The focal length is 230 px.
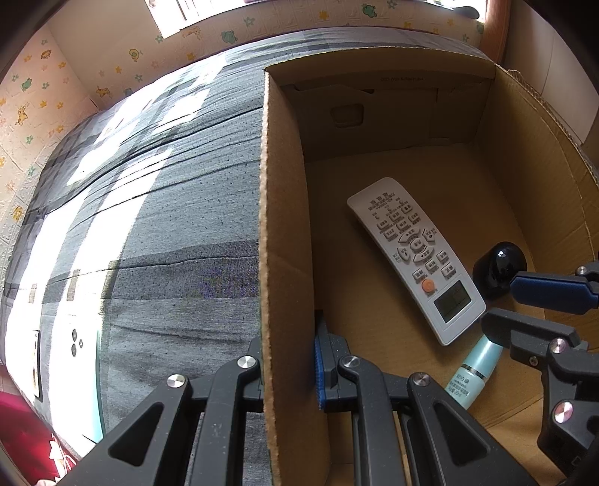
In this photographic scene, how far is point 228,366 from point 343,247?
0.132 m

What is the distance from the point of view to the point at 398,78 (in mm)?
134

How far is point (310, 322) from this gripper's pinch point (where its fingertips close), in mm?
37

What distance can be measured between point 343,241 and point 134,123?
659mm

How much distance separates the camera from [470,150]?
18.7cm

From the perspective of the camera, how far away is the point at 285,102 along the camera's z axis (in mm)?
142

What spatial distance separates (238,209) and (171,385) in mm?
185

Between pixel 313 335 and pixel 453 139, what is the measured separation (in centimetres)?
25.2

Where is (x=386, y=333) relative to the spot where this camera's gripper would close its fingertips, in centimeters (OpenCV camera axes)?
(6.5, 1.9, 1.9)

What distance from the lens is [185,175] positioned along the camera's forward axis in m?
0.272

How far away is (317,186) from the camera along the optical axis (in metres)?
0.210

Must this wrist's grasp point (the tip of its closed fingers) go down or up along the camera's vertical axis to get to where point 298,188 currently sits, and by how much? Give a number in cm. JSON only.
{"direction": "up", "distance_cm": 7.1}

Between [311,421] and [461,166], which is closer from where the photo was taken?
[311,421]

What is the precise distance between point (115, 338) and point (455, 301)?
32.3cm

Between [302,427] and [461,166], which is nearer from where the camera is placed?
[302,427]

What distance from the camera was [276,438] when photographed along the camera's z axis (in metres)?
0.053

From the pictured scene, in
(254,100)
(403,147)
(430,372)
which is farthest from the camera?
(254,100)

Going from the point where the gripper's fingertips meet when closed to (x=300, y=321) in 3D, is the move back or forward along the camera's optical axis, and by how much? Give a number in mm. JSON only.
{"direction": "back", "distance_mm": 44}

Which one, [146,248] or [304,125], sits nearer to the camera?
[304,125]

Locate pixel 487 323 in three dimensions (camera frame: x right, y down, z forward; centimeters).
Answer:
(9.4, 3.2, 8.1)

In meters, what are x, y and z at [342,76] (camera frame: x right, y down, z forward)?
(0.037, -0.144, 0.138)

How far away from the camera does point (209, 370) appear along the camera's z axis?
0.158 meters

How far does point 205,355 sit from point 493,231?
275 mm

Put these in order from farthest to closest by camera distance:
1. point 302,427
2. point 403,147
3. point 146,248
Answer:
point 146,248 > point 403,147 > point 302,427

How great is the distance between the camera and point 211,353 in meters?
0.165

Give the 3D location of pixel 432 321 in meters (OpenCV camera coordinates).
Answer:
(0.093, 0.042, 0.132)

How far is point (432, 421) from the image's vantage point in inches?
1.78
